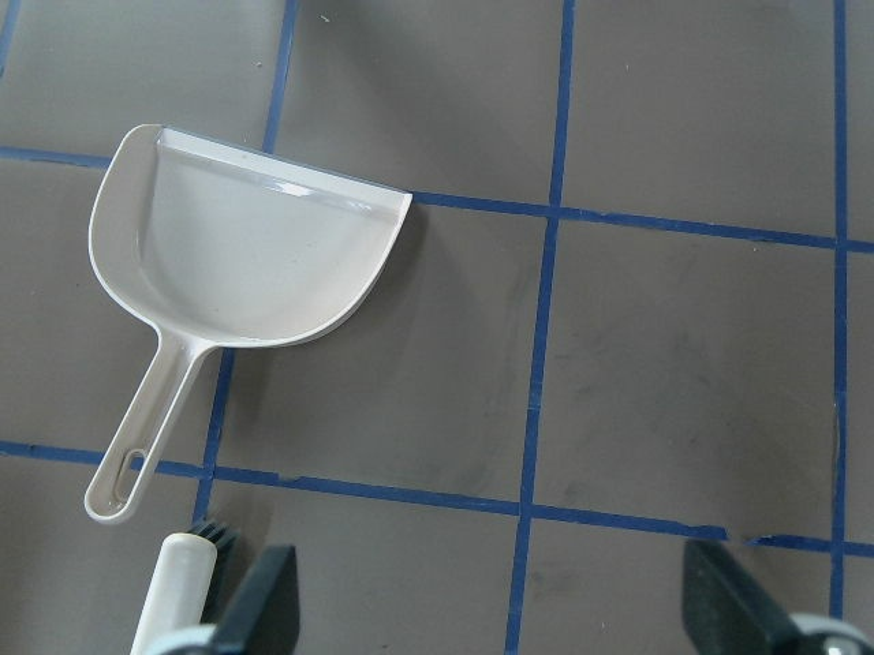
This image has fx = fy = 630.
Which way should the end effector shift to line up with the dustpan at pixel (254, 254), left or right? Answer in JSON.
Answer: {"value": "left"}
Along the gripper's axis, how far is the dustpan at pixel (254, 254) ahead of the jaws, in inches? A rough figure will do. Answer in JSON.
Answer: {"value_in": 14}
